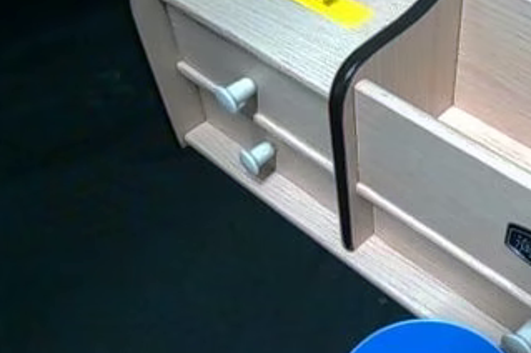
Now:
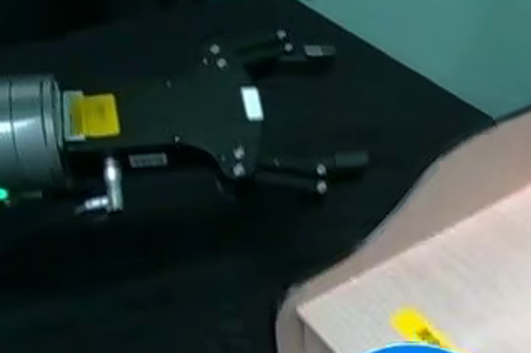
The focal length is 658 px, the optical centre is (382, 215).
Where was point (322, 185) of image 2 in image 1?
out of view
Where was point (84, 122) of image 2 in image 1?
out of view
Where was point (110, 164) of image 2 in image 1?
out of view
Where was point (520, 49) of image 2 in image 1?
out of view
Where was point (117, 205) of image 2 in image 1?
out of view
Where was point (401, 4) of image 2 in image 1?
out of view
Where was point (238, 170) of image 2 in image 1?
out of view
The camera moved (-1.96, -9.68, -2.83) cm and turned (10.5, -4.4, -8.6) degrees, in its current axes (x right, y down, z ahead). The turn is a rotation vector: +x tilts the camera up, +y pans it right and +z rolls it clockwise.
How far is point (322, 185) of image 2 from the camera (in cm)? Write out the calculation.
Match in image 1: out of view, so can't triangulate
Depth by eye ≈ 33.4 cm
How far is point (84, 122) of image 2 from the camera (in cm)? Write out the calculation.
Match in image 1: out of view, so can't triangulate
Depth by eye ≈ 31.8 cm
